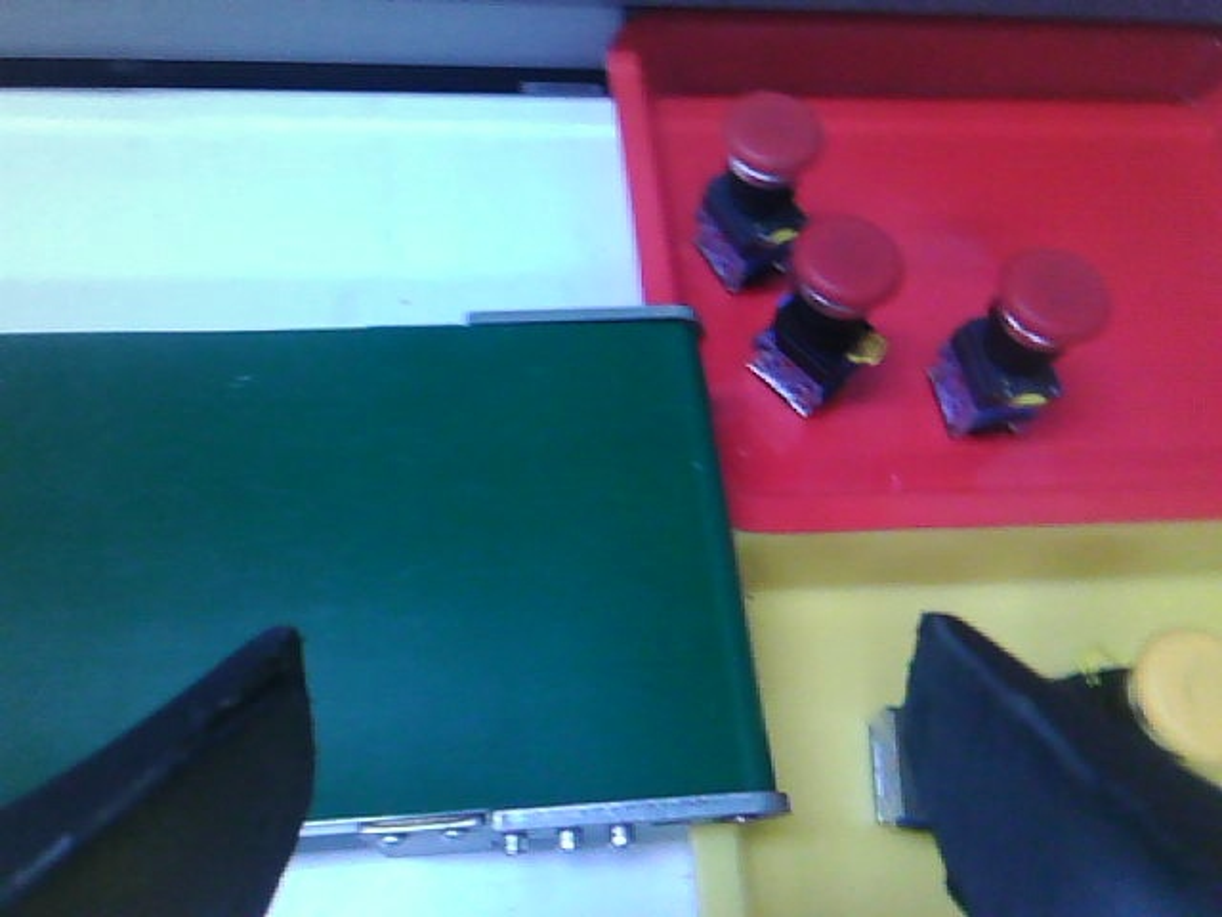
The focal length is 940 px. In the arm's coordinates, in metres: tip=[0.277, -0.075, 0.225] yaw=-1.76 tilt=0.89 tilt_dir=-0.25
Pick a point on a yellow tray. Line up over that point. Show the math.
Yellow tray: at (1066, 597)
Going straight down, the gripper lands at: (585, 878)
Offset right in the image ≈ 0.179 m
Offset up in the image ≈ 0.094 m
Image right, in the arm's axes = (cos(yaw), sin(yaw)) = (cos(-1.76), sin(-1.76)) = (-0.188, -0.982)
Image up, in the arm's axes = (-sin(yaw), cos(yaw)) = (0.982, -0.188)
Move = offset right × image right + offset up × image up = 0.179 × (-0.188, -0.982) + 0.094 × (0.982, -0.188) = (0.059, -0.193) m
New position = tip + move = (0.277, -0.075) + (0.059, -0.193) = (0.336, -0.268) m
Length of the move = √(0.059² + (-0.193)²) = 0.202 m
Lined up to begin with (within 0.02 m)? 0.202 ≥ 0.02, so no
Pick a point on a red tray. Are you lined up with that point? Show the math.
Red tray: at (986, 138)
Going straight down, the gripper lands at: (585, 878)
Offset right in the image ≈ 0.194 m
Offset up in the image ≈ 0.324 m
Image right, in the arm's axes = (cos(yaw), sin(yaw)) = (cos(-1.76), sin(-1.76)) = (-0.188, -0.982)
Image up, in the arm's axes = (-sin(yaw), cos(yaw)) = (0.982, -0.188)
Move = offset right × image right + offset up × image up = 0.194 × (-0.188, -0.982) + 0.324 × (0.982, -0.188) = (0.282, -0.251) m
New position = tip + move = (0.277, -0.075) + (0.282, -0.251) = (0.559, -0.326) m
Length of the move = √(0.282² + (-0.251)²) = 0.378 m
Lined up (within 0.02 m)? 0.378 ≥ 0.02, so no
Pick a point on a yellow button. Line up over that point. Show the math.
Yellow button: at (1177, 673)
Going straight down, the gripper lands at: (585, 878)
Offset right in the image ≈ 0.165 m
Offset up in the image ≈ 0.045 m
Image right, in the arm's axes = (cos(yaw), sin(yaw)) = (cos(-1.76), sin(-1.76)) = (-0.188, -0.982)
Image up, in the arm's axes = (-sin(yaw), cos(yaw)) = (0.982, -0.188)
Move = offset right × image right + offset up × image up = 0.165 × (-0.188, -0.982) + 0.045 × (0.982, -0.188) = (0.013, -0.170) m
New position = tip + move = (0.277, -0.075) + (0.013, -0.170) = (0.290, -0.245) m
Length of the move = √(0.013² + (-0.170)²) = 0.170 m
Lined up to begin with (within 0.02 m)? 0.170 ≥ 0.02, so no
